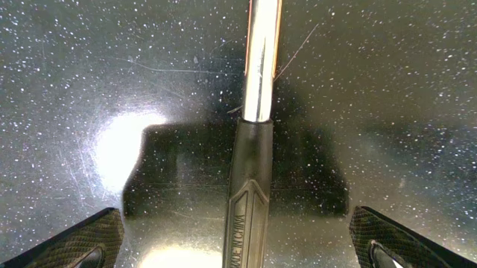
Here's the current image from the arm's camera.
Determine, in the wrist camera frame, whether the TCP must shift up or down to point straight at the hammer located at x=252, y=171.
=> up
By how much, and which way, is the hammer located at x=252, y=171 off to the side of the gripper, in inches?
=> 0.2 inches to the right
